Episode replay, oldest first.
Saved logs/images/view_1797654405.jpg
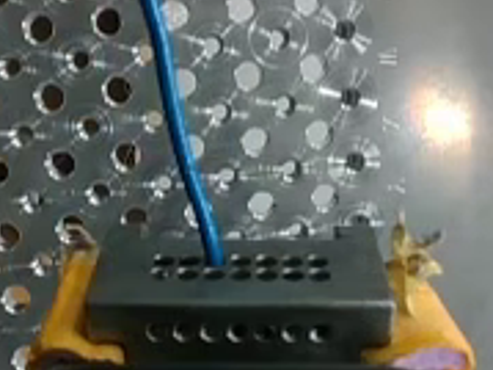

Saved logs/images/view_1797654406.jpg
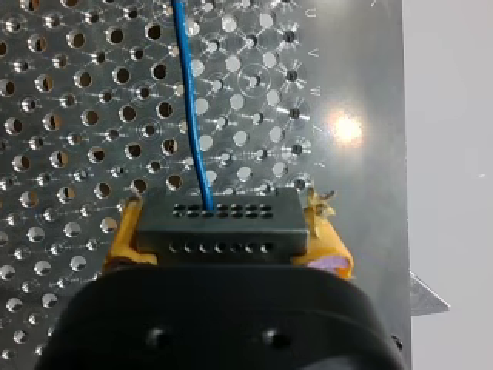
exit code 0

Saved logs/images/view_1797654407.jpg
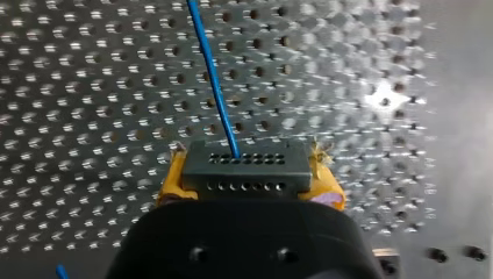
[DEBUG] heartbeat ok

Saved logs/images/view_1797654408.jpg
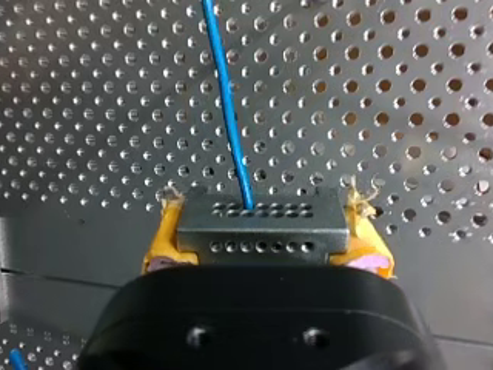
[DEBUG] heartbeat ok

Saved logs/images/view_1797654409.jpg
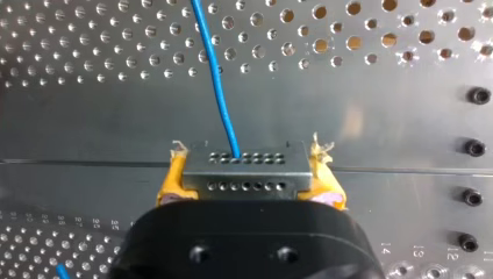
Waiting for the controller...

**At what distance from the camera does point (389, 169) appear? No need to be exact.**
244 mm.

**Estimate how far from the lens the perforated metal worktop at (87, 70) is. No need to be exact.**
309 mm.

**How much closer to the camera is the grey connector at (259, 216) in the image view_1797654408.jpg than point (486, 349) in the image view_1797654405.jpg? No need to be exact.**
164 mm.

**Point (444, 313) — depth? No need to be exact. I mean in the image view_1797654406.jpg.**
320 mm.

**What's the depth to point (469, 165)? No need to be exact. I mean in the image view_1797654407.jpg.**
279 mm.

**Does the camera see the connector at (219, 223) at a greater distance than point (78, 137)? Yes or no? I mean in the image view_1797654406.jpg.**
No.

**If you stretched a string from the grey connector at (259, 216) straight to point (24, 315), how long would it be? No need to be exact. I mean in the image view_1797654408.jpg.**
411 mm.

